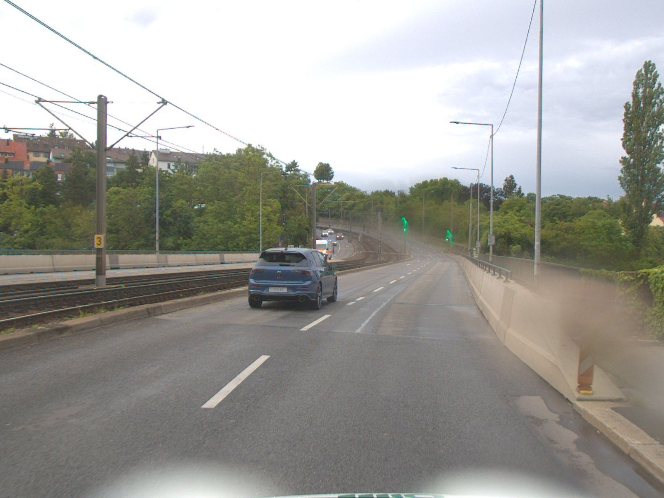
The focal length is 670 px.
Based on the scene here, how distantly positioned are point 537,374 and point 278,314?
7418 mm

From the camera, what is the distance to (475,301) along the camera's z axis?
19.3 meters

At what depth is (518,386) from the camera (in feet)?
24.4

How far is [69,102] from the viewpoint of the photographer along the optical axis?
70.4ft

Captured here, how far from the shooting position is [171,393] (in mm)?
6820

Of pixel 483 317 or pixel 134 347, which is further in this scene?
pixel 483 317

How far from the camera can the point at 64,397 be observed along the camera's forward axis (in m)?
6.55

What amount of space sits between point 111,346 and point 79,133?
13734 millimetres

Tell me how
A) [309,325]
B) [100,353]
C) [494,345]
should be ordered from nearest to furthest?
[100,353] < [494,345] < [309,325]

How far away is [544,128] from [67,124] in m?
15.6

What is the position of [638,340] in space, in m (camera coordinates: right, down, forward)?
(4.91, 1.39, 10.56)

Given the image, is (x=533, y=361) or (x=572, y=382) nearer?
(x=572, y=382)

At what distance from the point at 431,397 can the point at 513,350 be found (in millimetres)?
3791

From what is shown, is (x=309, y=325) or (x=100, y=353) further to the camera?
(x=309, y=325)

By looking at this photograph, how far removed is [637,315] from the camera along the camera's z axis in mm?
11575

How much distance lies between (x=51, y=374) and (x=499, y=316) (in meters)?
8.40

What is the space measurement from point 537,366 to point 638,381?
1.63m

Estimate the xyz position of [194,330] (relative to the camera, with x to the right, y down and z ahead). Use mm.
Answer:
(-2379, 1351, 11754)

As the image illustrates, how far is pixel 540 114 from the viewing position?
73.7 feet

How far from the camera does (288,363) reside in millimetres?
8731

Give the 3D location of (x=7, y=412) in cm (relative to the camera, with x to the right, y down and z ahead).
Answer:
(-282, 136, 594)

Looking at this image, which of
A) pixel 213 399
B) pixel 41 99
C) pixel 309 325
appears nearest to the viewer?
pixel 213 399

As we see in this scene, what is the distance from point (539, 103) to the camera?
22465mm
